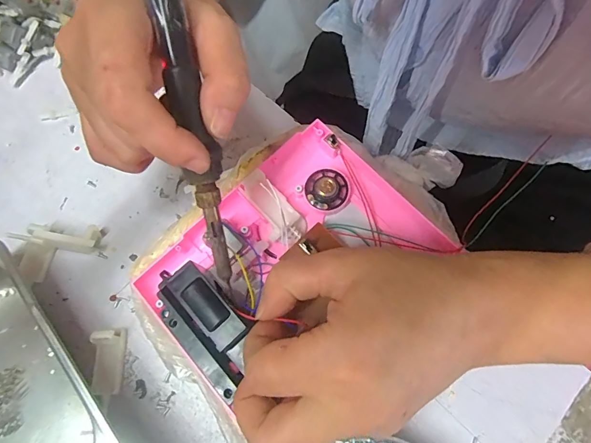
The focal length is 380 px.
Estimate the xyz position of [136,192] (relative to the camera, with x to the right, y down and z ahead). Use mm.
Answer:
(-126, -23, 297)

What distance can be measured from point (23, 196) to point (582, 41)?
1.233ft

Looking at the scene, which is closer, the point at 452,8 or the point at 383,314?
the point at 383,314

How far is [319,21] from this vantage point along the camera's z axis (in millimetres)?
408

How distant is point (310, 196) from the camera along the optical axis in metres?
0.251

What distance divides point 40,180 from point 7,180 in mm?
27

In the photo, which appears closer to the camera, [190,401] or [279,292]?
[279,292]

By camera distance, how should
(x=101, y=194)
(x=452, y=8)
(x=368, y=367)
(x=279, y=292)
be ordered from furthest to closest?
(x=101, y=194) → (x=452, y=8) → (x=279, y=292) → (x=368, y=367)

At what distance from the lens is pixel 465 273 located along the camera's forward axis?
17.8cm

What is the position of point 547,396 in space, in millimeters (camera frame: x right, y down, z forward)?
(164, 115, 253)

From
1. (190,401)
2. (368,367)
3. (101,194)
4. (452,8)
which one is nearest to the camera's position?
(368,367)

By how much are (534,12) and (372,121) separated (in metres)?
0.131

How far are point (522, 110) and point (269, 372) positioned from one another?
0.210m

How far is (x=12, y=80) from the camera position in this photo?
1.066 ft

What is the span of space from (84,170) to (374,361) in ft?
0.890

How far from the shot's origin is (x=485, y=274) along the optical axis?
176 millimetres

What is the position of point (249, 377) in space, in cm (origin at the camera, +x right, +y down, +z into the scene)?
(-2.0, 6.9, 16.7)

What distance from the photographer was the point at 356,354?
0.483 feet

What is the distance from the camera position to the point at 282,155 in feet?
0.838

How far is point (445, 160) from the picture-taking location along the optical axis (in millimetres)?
253

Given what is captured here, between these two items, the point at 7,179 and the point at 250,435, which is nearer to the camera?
the point at 250,435

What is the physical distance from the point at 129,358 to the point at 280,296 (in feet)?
0.463

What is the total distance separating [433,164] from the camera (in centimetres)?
26.0
